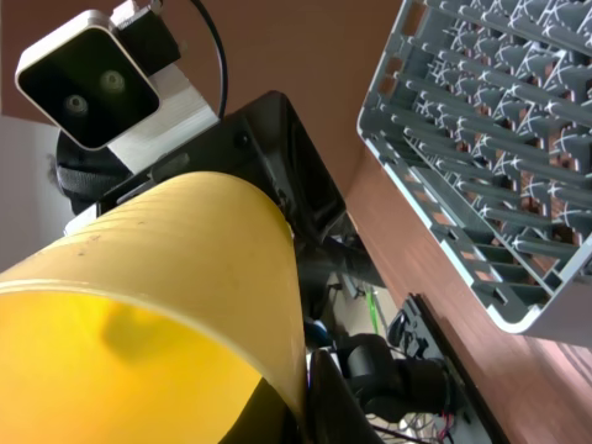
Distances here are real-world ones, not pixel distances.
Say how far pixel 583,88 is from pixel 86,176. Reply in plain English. It's about 452mm.
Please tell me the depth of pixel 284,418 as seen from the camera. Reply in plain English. 64mm or so.
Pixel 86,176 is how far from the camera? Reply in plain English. Its depth is about 258mm.
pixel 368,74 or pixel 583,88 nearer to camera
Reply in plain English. Pixel 583,88 is in front.
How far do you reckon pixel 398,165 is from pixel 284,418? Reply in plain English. Close to 541mm.
